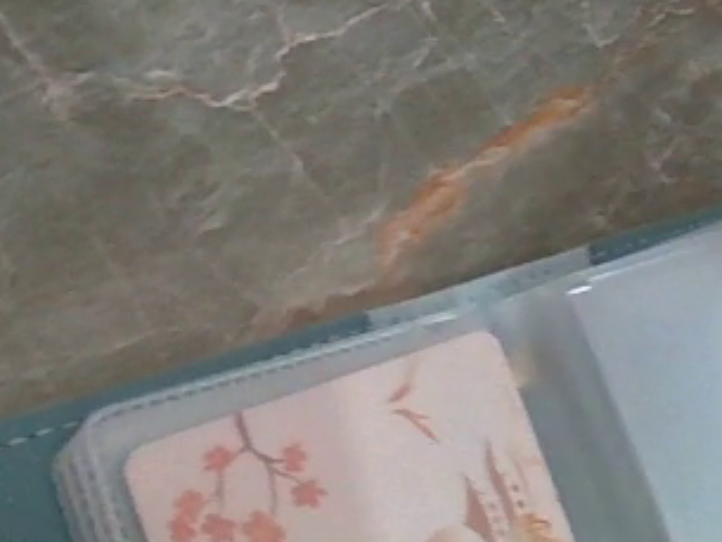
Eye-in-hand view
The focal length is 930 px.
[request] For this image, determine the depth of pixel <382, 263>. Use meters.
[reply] About 0.14 meters
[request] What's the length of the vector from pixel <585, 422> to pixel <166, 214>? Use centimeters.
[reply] About 7 centimeters
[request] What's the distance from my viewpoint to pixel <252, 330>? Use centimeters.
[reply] About 13 centimeters
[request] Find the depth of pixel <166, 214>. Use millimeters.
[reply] About 126 millimeters
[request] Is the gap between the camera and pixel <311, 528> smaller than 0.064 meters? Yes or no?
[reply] No
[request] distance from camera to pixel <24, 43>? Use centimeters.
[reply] About 13 centimeters
